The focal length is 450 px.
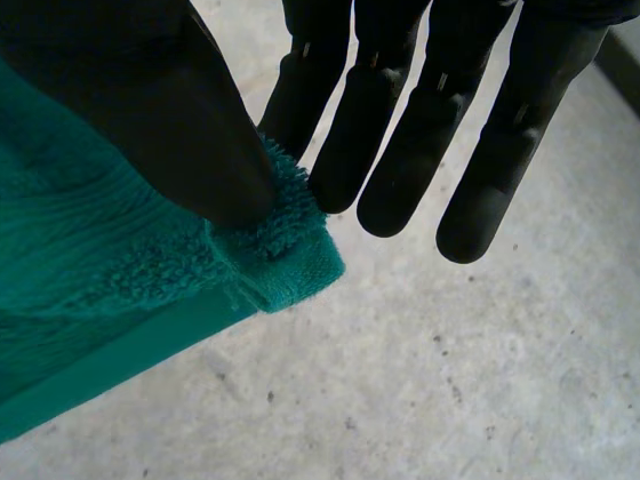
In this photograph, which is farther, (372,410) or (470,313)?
(470,313)

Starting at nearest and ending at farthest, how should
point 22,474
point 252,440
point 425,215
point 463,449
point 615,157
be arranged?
point 22,474 → point 252,440 → point 463,449 → point 425,215 → point 615,157

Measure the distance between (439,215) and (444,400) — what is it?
297 mm

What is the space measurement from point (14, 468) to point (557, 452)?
70.1 cm

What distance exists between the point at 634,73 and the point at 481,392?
0.987m

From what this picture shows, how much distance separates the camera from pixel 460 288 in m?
0.711

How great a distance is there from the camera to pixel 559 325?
2.519 feet

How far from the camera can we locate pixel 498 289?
0.742 metres

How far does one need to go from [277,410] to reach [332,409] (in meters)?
0.071

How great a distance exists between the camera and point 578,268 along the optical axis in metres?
0.843

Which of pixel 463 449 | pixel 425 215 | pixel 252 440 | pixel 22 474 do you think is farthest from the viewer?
pixel 425 215

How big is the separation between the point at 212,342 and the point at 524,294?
52.9 cm

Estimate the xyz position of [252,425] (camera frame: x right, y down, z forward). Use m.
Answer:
(-0.078, 0.214, 0.515)

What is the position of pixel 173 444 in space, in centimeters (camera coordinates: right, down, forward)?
(-15.7, 21.9, 47.7)

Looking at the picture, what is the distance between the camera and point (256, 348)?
0.550 m

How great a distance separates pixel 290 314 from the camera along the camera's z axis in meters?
0.582

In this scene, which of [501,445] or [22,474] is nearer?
[22,474]

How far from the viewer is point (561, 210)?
2.909ft

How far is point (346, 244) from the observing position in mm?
658

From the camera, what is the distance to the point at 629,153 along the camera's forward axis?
42.18 inches

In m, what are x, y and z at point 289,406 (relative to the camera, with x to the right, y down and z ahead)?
(-0.036, 0.201, 0.539)

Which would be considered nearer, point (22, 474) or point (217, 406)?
point (22, 474)

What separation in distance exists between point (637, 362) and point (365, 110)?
91.9cm
